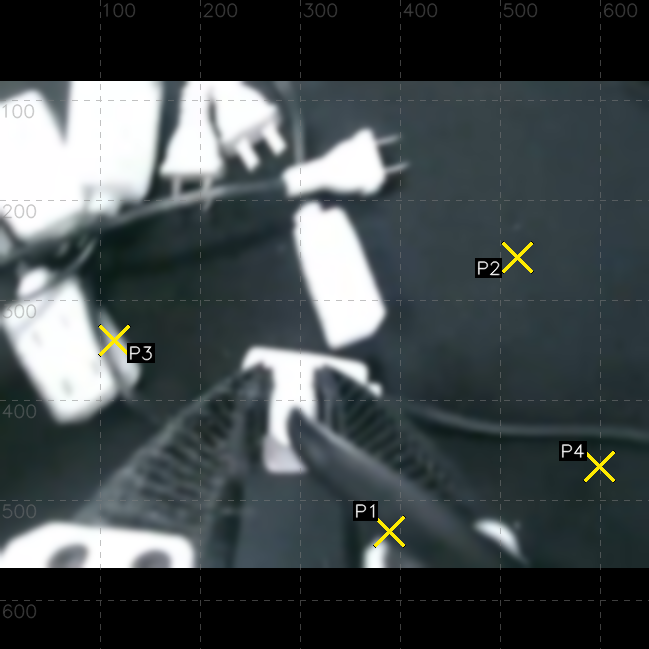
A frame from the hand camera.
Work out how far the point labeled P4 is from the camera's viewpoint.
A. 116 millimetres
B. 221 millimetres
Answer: B
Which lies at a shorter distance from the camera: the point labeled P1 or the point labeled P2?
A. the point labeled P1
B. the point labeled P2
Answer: A
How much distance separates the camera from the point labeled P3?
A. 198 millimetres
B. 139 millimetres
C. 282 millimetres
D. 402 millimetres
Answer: A
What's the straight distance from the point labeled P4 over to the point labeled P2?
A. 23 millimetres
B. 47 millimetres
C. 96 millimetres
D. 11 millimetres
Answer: C
